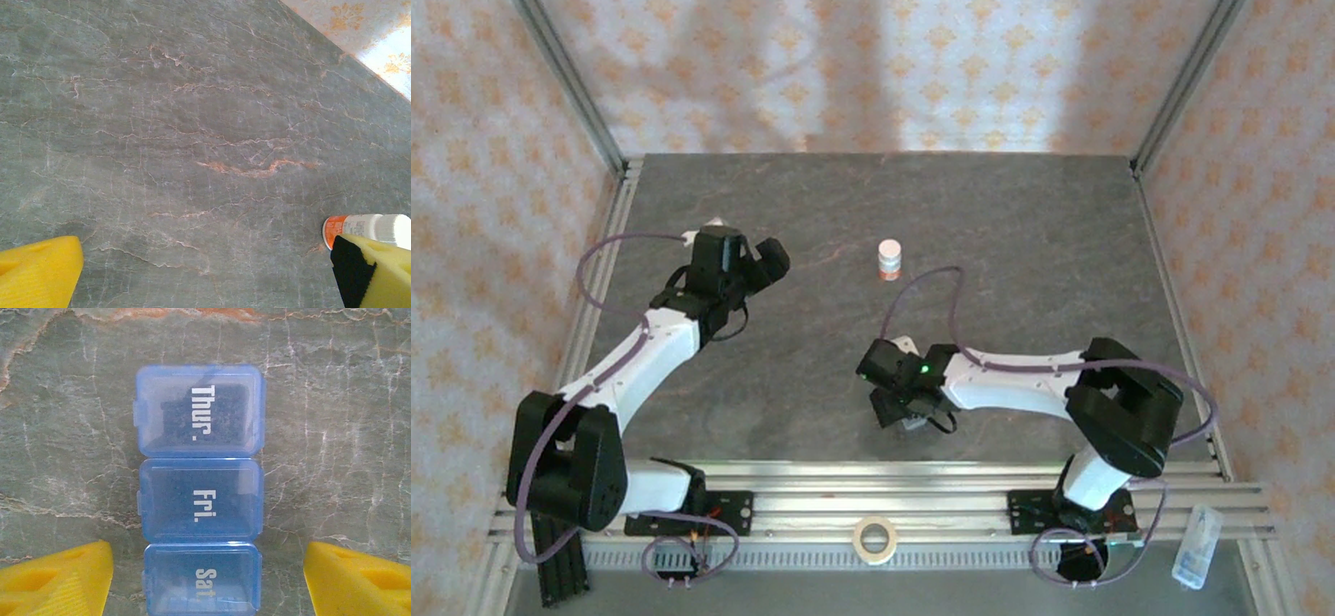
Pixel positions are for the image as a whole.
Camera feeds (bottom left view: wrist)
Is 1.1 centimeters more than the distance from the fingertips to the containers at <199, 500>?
Nope.
